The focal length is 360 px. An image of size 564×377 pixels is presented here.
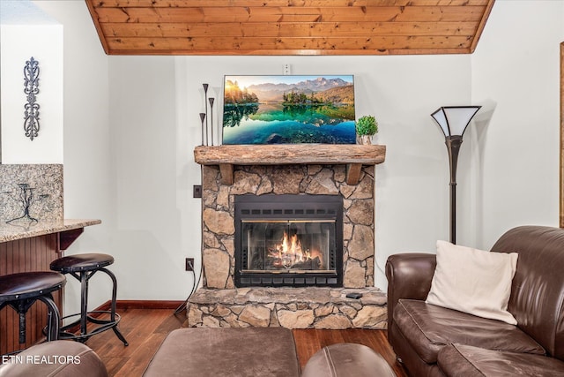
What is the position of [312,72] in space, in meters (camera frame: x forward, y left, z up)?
(3.45, -0.29, 1.10)

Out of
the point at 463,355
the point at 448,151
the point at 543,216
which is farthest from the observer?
the point at 448,151

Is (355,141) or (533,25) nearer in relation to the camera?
(533,25)

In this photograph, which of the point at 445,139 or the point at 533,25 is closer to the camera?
the point at 533,25

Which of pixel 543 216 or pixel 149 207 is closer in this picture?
pixel 543 216

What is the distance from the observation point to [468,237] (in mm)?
3441

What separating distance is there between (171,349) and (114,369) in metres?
1.19

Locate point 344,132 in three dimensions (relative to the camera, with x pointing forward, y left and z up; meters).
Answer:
(3.33, -0.57, 0.51)

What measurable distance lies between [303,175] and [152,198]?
1.46 metres

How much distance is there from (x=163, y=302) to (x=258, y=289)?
95 centimetres

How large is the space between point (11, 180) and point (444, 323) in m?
3.04

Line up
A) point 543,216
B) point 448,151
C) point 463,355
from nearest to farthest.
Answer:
point 463,355 < point 543,216 < point 448,151

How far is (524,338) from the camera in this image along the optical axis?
177 centimetres

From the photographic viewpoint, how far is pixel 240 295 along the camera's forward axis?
3.12m

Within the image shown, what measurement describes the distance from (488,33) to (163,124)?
3.06 metres

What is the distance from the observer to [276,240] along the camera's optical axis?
341 cm

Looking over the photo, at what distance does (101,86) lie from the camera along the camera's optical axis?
11.0 feet

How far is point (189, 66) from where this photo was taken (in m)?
3.45

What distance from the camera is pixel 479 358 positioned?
151cm

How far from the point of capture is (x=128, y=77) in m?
3.47

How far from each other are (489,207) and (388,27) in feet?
6.02

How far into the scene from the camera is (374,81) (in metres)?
3.45

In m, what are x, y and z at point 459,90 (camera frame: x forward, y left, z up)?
(3.45, -1.68, 0.93)
